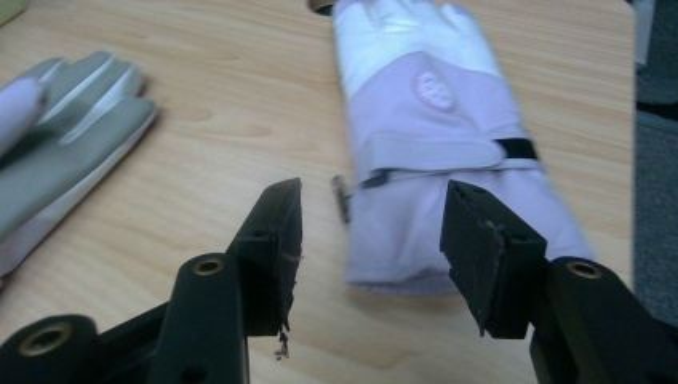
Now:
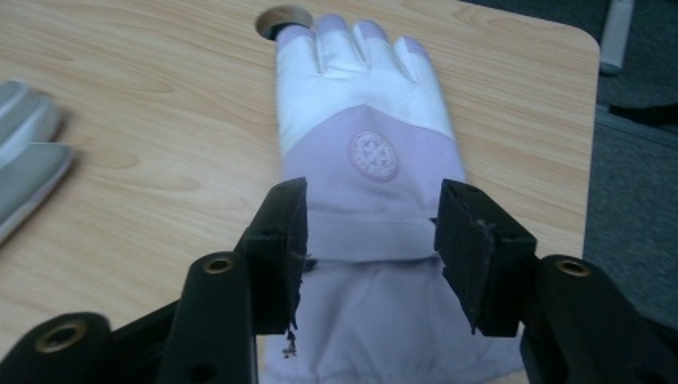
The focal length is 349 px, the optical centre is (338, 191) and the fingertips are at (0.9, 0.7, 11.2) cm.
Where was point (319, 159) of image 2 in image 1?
[385, 94]
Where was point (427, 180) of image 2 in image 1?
[483, 112]
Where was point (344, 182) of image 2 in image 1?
[410, 111]
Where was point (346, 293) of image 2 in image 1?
[417, 204]
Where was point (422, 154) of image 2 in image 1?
[477, 92]
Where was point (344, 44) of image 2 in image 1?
[397, 6]
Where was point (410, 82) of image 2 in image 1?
[459, 35]
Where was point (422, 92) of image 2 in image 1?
[472, 43]
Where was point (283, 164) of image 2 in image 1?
[351, 104]
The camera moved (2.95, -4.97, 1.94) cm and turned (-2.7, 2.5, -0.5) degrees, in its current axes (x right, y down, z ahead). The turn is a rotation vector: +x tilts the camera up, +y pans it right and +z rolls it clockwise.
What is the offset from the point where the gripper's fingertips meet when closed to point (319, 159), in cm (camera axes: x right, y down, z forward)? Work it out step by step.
Same point in image 1: (385, 94)
Lens distortion: small
Corrected for the turn = (385, 94) rotated by (2.7, -2.5, 0.5) degrees = (371, 77)
Disparity in y = 77 - 159 = -82 px
Pixels from centre = 77 - 191 = -114 px
Depth = (focal length · move down - pixels from centre · move ahead) / disparity = (349 · (-4.97) - (-114) · 1.94) / (-82) = (-1734.53 - (-221.16)) / (-82) = -1513.37 / (-82) = 18.5 cm
Right of the camera = (x - centre x) · depth / focal length = (319 - 338) · 18.5 / 349 = -1.0 cm
Down from the camera = (y - centre y) · depth / focal length = (159 - 191) · 18.5 / 349 = -1.7 cm
From the fingertips = (right, down, depth) - fingertips = (-1.0, -1.7, 18.5) - (0.9, 0.7, 11.2) = (-1.9, -2.4, 7.3) cm
Is that point where the fingertips would close? no
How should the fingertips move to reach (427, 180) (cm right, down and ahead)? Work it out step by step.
Same point in image 1: (483, 112)
Lens distortion: small
Corrected for the turn = (483, 112) rotated by (2.7, -2.5, 0.5) degrees = (468, 97)
Disparity in y = 97 - 180 = -83 px
Pixels from centre = 97 - 191 = -94 px
Depth = (focal length · move down - pixels from centre · move ahead) / disparity = (349 · (-4.97) - (-94) · 1.94) / (-83) = (-1734.53 - (-182.36)) / (-83) = -1552.17 / (-83) = 18.7 cm
Right of the camera = (x - centre x) · depth / focal length = (427 - 338) · 18.7 / 349 = 4.8 cm
Down from the camera = (y - centre y) · depth / focal length = (180 - 191) · 18.7 / 349 = -0.6 cm
From the fingertips = (right, down, depth) - fingertips = (4.8, -0.6, 18.7) - (0.9, 0.7, 11.2) = (3.9, -1.3, 7.5) cm
Is that point where the fingertips would close? no
